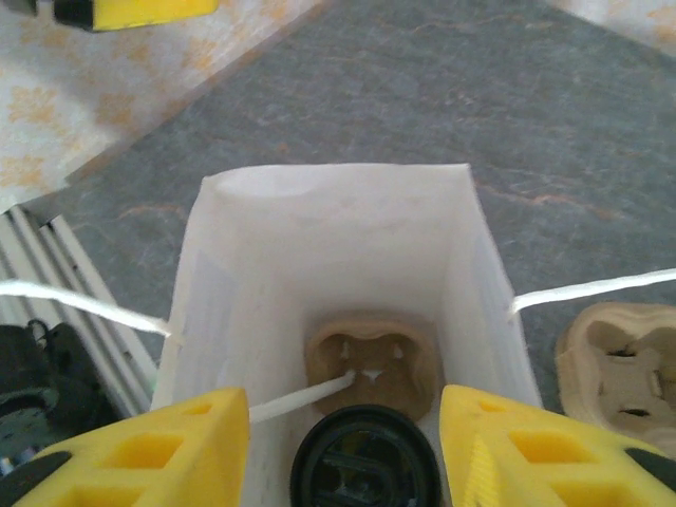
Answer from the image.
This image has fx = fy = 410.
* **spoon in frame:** no
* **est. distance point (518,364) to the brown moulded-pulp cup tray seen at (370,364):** 26.5 centimetres
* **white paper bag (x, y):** (327,232)
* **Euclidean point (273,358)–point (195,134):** 41.6 centimetres
